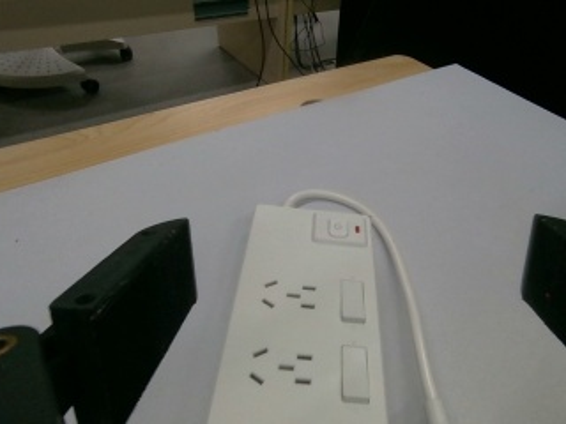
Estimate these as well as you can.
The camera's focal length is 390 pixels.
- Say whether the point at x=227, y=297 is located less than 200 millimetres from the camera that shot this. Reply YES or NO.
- NO
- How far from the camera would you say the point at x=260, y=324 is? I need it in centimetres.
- 21.4 centimetres
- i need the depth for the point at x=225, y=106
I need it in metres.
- 0.466 metres
